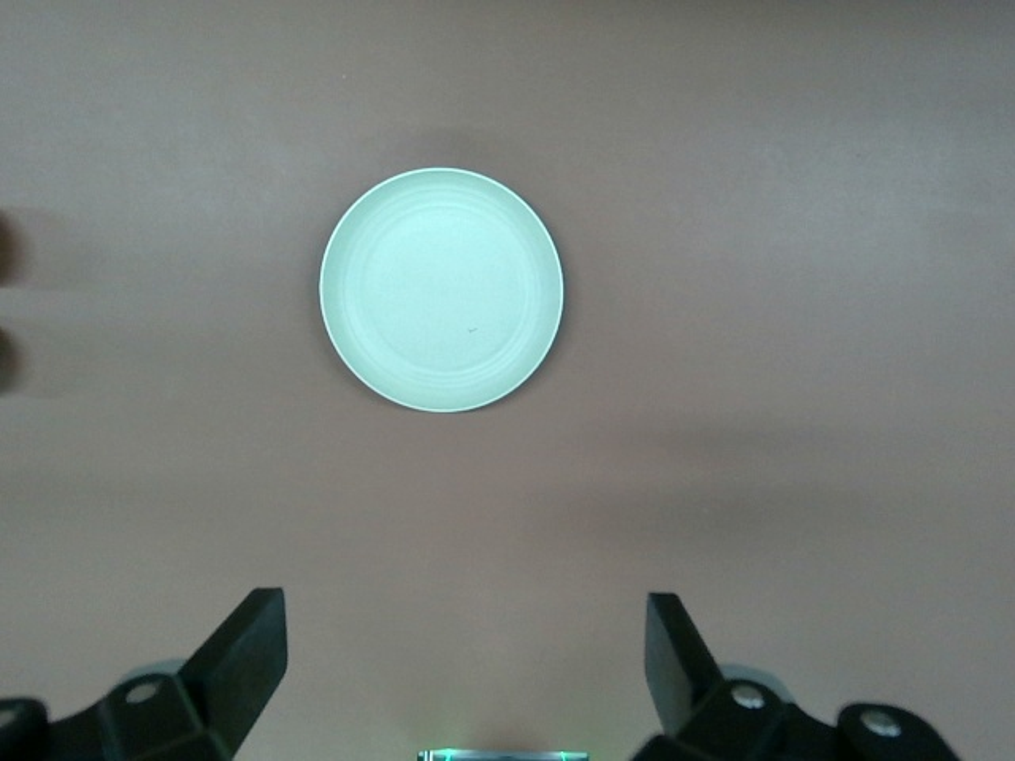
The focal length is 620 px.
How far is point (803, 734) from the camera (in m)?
0.101
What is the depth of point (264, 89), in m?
0.554
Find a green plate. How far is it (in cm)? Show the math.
Position in the image: (441, 281)
Edge pixels: (441, 168), (441, 411)
Span in the image = 411 − 168 = 243 px
Real span ≈ 22.6 cm
Distance from the camera = focal length × real span ÷ span in the image = 620 × 22.6 ÷ 243 = 57.7 cm
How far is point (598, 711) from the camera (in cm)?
67.7
